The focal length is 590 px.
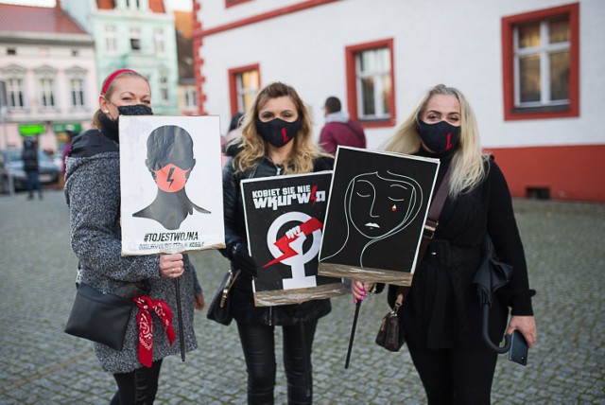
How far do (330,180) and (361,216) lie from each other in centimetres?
34

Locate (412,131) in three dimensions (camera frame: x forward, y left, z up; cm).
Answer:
(271, -51, 33)

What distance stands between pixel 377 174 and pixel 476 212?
0.45 m

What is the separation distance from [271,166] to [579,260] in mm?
4942

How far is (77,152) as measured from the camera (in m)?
2.35

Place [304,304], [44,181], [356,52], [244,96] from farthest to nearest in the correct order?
1. [44,181]
2. [244,96]
3. [356,52]
4. [304,304]

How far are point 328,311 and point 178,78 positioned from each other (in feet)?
147

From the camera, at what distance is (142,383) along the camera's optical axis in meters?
2.52

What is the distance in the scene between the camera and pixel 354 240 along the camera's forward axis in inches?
99.1

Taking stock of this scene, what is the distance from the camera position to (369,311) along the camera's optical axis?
5.40m

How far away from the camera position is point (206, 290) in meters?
6.36

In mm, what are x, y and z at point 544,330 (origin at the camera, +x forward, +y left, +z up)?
(4641, -1906, -1011)

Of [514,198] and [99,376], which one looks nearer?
[99,376]

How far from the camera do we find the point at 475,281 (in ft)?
7.98

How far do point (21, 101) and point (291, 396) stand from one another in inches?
1670

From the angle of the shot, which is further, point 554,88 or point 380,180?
point 554,88

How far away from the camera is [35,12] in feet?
138

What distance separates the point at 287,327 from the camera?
3.00m

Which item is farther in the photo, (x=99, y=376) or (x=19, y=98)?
(x=19, y=98)

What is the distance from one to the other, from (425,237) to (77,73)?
43.4m

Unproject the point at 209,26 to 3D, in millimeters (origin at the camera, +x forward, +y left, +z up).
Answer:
(17594, 2786, 5274)

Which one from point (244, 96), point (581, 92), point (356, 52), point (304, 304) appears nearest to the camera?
point (304, 304)

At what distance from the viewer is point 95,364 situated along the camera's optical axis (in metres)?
4.47
